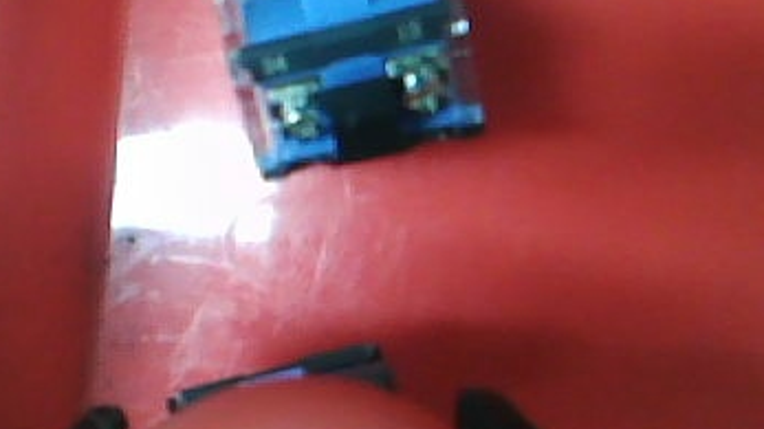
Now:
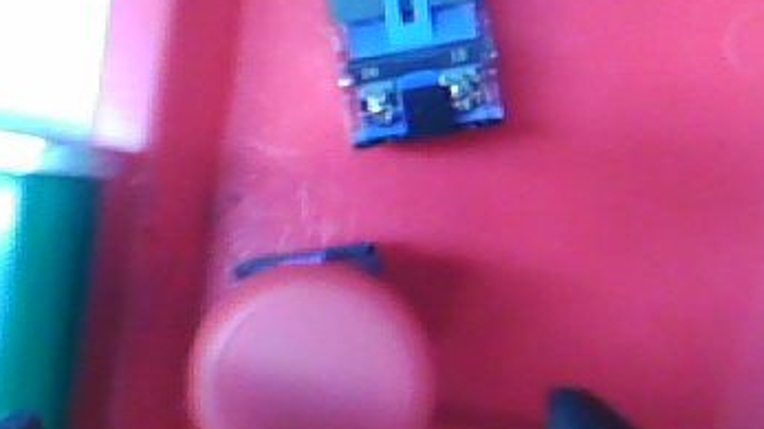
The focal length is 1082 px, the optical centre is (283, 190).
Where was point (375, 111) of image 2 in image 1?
[292, 120]
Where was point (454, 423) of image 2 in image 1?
out of view
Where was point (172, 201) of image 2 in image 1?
[21, 255]
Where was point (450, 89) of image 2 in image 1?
[404, 81]
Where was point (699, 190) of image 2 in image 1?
out of view
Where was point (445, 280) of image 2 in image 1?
[426, 340]
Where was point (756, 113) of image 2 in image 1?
out of view
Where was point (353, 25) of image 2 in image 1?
out of view
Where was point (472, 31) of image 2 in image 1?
out of view
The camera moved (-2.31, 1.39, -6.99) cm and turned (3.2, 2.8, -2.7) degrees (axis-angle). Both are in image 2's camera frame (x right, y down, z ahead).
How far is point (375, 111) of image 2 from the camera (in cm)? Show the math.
In image 1: (292, 120)
Lens distortion: small
Corrected for the turn = (292, 120) rotated by (-3.2, -2.8, 2.7) degrees = (241, 180)
Shift in x = 241 − 375 = -134 px
Pixels from centre = 241 − 283 = -42 px
Depth = (focal length × move right − pixels from centre × move ahead) / shift = (1082 × (-2.31) − (-42) × (-6.99)) / (-134) = (-2499.42 − 293.58) / (-134) = -2793 / (-134) = 20.8 cm
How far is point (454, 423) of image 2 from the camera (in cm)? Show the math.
In image 1: out of view, so can't triangulate
Depth by eye ≈ 23.7 cm
